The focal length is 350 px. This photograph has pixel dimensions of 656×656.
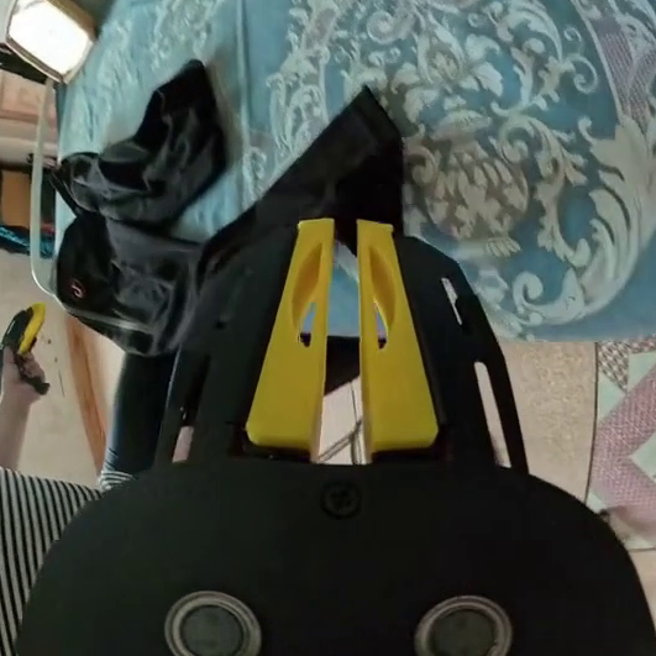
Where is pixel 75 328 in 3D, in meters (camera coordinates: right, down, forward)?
(-2.344, 0.136, 2.811)

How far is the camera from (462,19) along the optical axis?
0.612 feet

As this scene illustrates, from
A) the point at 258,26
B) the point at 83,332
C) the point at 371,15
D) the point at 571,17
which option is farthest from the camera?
the point at 83,332

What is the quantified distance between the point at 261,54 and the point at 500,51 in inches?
11.48

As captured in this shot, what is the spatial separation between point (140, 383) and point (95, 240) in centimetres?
32.7

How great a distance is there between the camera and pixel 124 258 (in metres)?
0.578

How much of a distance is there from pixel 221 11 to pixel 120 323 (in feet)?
2.068

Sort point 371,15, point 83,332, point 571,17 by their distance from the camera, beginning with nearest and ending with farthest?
point 571,17 < point 371,15 < point 83,332

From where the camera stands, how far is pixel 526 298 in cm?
22.1

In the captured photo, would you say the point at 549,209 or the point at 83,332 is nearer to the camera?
the point at 549,209

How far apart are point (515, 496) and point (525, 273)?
0.670 ft

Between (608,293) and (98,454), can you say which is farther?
(98,454)

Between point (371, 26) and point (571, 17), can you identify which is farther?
point (371, 26)

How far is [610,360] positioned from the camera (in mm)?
640

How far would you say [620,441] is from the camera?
65.5 cm

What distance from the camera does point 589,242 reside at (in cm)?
18.3

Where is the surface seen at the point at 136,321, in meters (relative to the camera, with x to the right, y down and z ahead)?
(-0.369, 0.004, 0.623)

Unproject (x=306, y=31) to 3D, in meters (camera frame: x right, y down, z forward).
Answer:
(-0.027, -0.313, 0.280)

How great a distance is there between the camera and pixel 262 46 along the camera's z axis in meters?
0.322

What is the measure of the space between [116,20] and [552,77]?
1153mm

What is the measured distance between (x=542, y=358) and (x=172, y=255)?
81.0 centimetres

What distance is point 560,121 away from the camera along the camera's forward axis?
0.565ft

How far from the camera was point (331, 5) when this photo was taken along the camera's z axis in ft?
0.832
